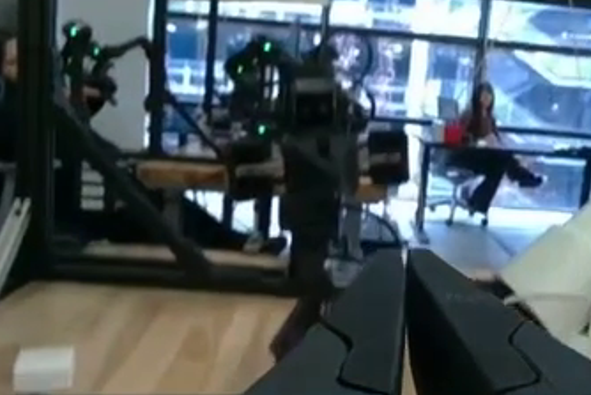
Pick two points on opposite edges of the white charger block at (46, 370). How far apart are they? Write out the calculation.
Physical size ≈ 4.7 cm
Edges: (15, 370), (73, 370)
Size in pixels = 73 − 15 = 58 px
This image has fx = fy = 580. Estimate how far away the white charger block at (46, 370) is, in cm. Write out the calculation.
Distance from the camera = focal length × physical size / size in pixels = 580 × 4.7 / 58 = 47.0 cm
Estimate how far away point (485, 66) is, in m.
4.22
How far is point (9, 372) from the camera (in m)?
0.52
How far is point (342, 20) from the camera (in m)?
4.18
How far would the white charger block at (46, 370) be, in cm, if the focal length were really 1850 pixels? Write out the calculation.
Distance from the camera = focal length × physical size / size in pixels = 1850 × 4.7 / 58 = 149.9 cm
